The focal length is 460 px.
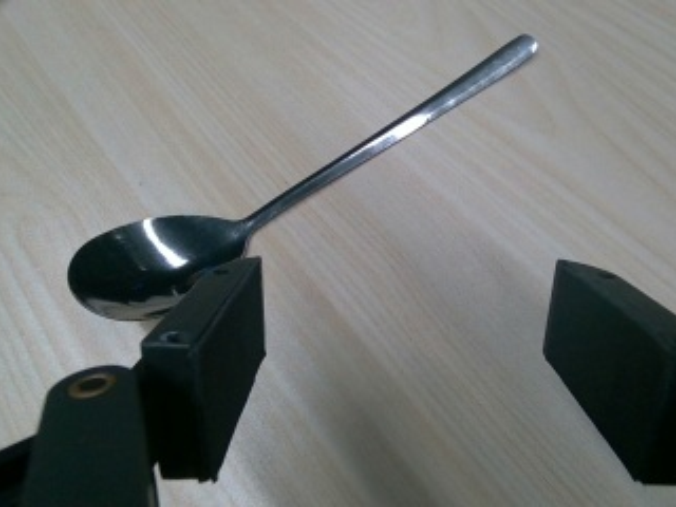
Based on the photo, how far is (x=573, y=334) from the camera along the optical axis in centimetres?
8.8

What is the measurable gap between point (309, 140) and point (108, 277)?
81 mm

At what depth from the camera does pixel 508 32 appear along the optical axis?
184mm

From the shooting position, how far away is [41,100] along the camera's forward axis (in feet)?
0.60

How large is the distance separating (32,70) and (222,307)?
0.17 m

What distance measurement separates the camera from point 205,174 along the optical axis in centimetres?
16.6

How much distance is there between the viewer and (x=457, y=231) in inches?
6.00

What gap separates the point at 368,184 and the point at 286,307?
0.05 metres

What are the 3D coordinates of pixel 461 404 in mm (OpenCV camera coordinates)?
(36, 44, 132)

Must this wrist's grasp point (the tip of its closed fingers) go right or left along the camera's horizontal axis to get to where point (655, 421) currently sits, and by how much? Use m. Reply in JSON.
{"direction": "right", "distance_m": 0.033}

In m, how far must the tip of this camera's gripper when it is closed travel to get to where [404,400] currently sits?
0.04

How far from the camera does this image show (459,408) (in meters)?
0.13

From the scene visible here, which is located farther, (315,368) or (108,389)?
(315,368)

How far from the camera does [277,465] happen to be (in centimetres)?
12.8

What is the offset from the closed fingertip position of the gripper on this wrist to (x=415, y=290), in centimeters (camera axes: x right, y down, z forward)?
(1.0, 0.5, 3.4)

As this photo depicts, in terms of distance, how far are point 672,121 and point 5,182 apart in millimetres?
245

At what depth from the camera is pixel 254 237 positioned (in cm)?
15.5

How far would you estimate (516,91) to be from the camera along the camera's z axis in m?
0.17

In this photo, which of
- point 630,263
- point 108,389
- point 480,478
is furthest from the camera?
point 630,263

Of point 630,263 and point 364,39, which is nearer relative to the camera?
point 630,263

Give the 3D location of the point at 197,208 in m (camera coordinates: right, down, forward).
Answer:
(-0.048, -0.016, 0.161)

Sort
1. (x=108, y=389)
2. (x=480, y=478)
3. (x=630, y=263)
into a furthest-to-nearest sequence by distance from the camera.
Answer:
(x=630, y=263) > (x=480, y=478) > (x=108, y=389)

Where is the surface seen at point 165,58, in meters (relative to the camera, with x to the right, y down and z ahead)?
(-0.069, -0.079, 0.187)

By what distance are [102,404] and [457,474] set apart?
0.10m

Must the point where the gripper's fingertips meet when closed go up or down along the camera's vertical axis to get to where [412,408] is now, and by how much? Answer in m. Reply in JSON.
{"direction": "down", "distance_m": 0.038}

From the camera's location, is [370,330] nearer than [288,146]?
Yes

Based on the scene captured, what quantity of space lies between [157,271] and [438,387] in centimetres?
8.9
